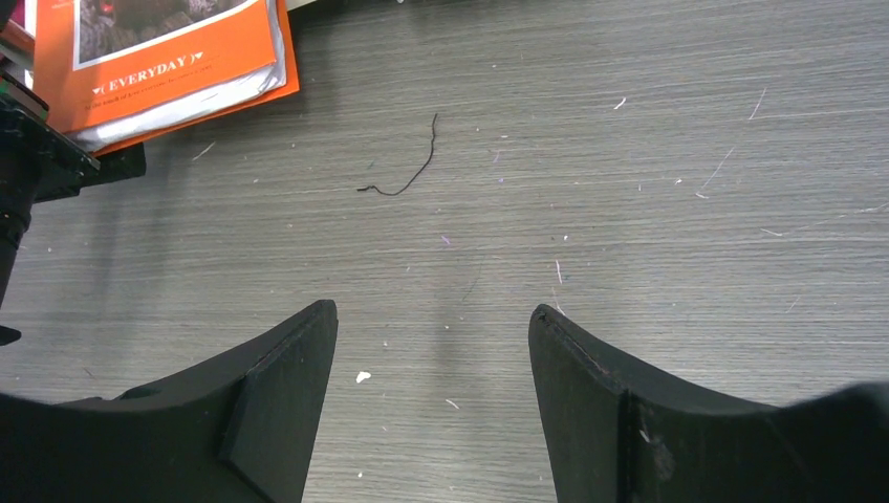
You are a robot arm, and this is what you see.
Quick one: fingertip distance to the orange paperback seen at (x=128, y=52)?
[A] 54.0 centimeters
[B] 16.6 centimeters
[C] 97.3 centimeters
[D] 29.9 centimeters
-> D
